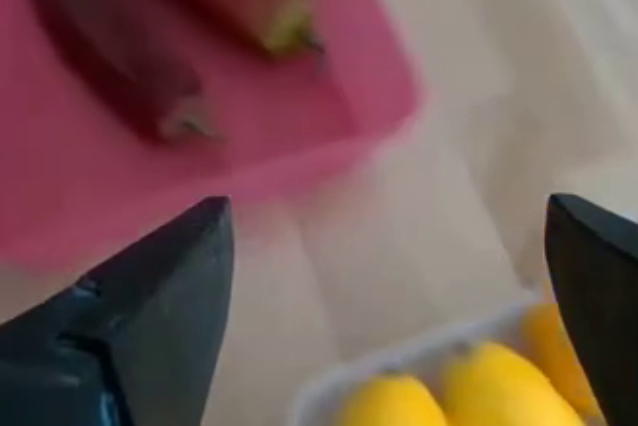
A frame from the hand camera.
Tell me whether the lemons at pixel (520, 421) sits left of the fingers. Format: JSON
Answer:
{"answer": false}
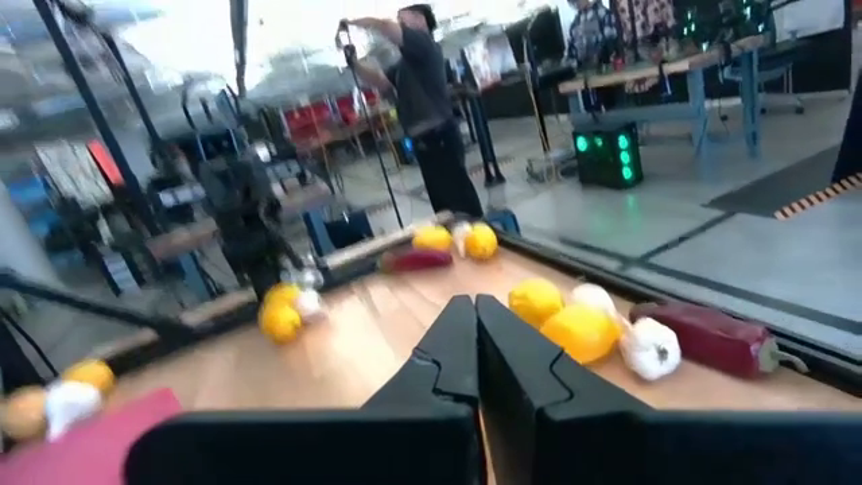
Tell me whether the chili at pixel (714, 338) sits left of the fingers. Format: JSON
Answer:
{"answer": false}
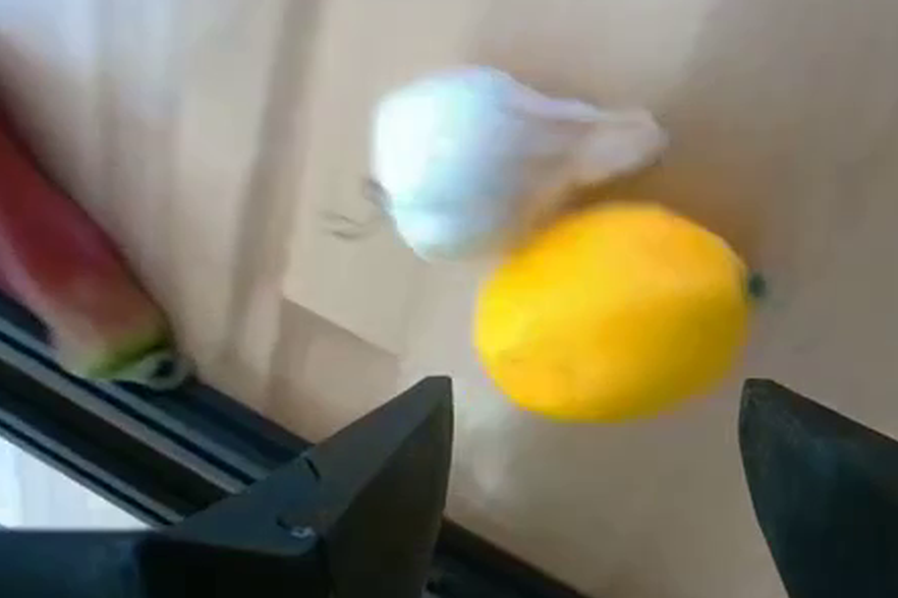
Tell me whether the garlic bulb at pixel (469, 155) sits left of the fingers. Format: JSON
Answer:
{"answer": true}
